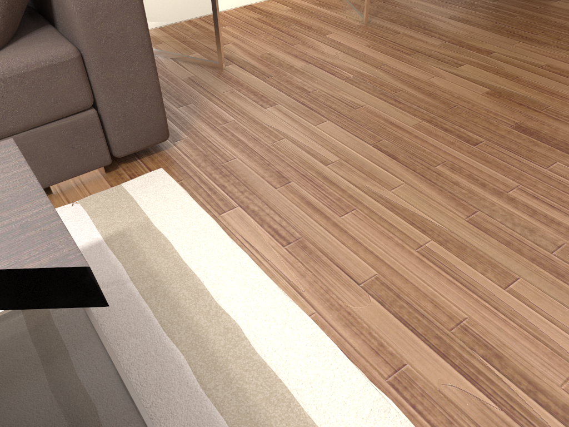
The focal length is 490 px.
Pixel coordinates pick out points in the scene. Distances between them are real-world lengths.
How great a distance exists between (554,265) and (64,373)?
146cm

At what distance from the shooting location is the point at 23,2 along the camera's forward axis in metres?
1.69

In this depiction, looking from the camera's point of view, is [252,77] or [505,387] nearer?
[505,387]

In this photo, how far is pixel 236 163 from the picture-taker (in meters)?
2.10

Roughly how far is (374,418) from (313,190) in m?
0.94

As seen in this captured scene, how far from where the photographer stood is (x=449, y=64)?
9.24 ft

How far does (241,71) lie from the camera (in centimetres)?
281

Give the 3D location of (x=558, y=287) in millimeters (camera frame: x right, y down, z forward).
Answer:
(850, 230, 1528)

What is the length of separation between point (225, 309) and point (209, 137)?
1029mm

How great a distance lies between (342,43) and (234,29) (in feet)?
2.51

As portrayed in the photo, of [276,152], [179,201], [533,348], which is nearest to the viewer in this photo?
[533,348]

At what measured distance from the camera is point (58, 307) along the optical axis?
869 mm

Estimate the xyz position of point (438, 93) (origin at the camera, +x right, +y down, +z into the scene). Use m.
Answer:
(0.79, -0.62, 2.54)

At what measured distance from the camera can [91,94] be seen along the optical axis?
6.04 ft

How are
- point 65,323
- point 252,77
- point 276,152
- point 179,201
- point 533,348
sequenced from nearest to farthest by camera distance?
point 65,323
point 533,348
point 179,201
point 276,152
point 252,77

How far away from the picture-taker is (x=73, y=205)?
1905 millimetres

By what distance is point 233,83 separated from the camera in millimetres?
2693

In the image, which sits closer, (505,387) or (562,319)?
(505,387)

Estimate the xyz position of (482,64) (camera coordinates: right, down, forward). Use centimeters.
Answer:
(112, -84, 280)

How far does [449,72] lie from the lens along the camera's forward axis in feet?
8.96

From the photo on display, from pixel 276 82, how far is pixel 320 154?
75 centimetres

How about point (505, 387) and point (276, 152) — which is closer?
point (505, 387)

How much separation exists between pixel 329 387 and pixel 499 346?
50 cm
